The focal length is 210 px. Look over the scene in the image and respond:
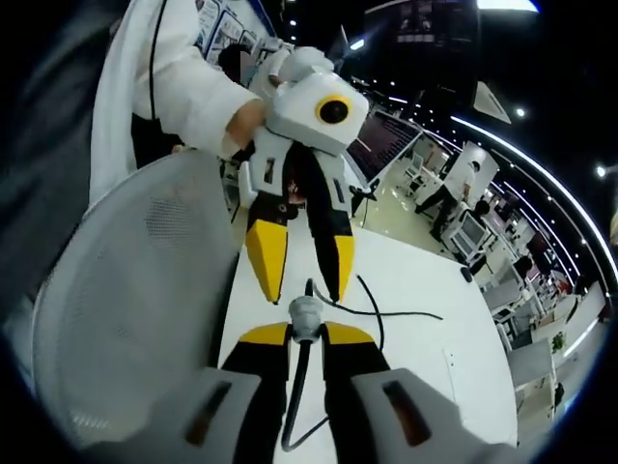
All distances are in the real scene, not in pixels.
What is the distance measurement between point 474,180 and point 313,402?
3924 mm

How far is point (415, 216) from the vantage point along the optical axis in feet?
11.434

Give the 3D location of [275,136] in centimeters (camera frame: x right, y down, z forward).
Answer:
(-2.8, -8.1, 15.6)

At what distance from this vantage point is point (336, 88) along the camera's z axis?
0.400 ft

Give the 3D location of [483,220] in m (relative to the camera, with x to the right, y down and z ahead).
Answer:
(2.319, -0.162, 1.949)

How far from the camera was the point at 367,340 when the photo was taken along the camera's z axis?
0.082 metres

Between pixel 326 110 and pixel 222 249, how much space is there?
1.020ft

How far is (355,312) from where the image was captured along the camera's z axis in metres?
0.425

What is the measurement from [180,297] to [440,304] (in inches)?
29.20

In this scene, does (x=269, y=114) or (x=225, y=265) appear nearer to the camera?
(x=269, y=114)

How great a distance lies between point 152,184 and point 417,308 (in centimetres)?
66.4

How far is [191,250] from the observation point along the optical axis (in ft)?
0.865

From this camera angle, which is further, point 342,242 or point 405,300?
point 405,300

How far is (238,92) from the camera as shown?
189mm

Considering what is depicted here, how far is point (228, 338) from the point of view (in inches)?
11.07

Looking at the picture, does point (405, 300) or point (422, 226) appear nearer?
point (405, 300)

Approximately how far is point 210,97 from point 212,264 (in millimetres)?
263

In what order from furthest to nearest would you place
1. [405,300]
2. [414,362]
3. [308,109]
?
1. [405,300]
2. [414,362]
3. [308,109]

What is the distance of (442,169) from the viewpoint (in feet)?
14.654

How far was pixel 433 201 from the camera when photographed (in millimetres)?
3300

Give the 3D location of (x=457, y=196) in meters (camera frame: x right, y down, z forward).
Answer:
(2.550, -0.624, 2.765)

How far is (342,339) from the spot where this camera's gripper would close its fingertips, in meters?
0.042

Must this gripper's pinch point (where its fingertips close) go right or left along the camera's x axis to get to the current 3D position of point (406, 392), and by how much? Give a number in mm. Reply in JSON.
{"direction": "right", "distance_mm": 26}

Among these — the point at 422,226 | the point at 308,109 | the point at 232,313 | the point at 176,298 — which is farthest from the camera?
the point at 422,226

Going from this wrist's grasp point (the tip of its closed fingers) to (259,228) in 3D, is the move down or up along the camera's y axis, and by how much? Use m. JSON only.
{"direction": "up", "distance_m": 0.065}

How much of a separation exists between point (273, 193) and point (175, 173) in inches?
6.91

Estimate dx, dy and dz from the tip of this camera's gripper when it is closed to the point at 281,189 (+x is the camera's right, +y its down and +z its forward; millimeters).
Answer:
(-23, -93, 17)
